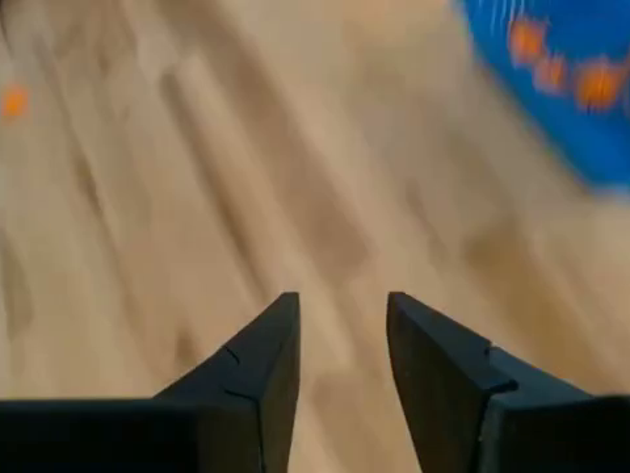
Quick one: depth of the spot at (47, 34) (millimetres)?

Around 411 millimetres.

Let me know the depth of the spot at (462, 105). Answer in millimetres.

Around 279 millimetres.

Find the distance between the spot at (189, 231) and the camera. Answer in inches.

Around 12.7 inches.

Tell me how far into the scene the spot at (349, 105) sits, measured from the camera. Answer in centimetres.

Around 30.3 centimetres.

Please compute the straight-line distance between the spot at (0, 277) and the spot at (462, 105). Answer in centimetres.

Around 40.4 centimetres.

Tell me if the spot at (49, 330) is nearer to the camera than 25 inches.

Yes.

